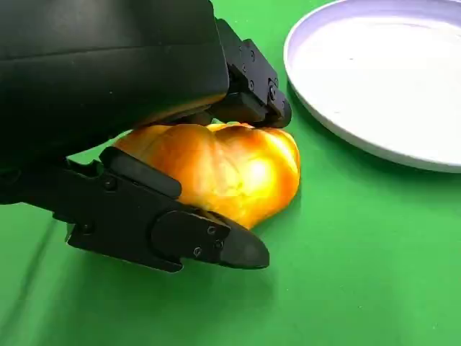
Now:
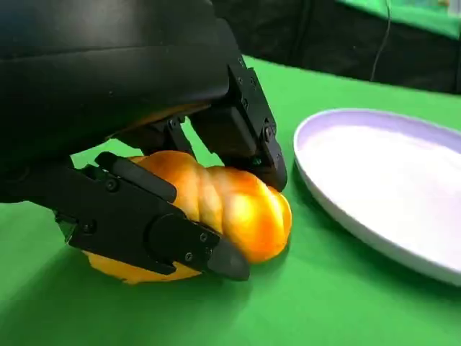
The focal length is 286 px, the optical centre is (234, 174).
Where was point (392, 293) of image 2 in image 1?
[393, 189]
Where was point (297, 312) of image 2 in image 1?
[314, 223]
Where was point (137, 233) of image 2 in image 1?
on the gripper
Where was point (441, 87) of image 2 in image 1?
out of view
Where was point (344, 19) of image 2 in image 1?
out of view
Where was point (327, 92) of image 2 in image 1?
out of view
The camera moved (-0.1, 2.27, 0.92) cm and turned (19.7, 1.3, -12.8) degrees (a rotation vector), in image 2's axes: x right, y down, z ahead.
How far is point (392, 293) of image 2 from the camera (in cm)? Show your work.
In image 1: (393, 189)
Lens distortion: small
Corrected for the turn = (393, 189) rotated by (-19.7, -1.3, 12.8) degrees = (381, 331)
Disparity in y = 331 - 293 = 38 px
Pixels from centre = 331 - 174 = 157 px
Depth = (focal length * move down - pixels from centre * move ahead) / disparity = (286 * 2.27 - 157 * 0.92) / 38 = (649.22 - 144.44) / 38 = 504.78 / 38 = 13.3 cm
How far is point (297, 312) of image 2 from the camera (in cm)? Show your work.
In image 1: (314, 223)
Lens distortion: small
Corrected for the turn = (314, 223) rotated by (-19.7, -1.3, 12.8) degrees = (291, 353)
Disparity in y = 353 - 312 = 41 px
Pixels from centre = 353 - 174 = 179 px
Depth = (focal length * move down - pixels from centre * move ahead) / disparity = (286 * 2.27 - 179 * 0.92) / 41 = (649.22 - 164.68) / 41 = 484.54 / 41 = 11.8 cm
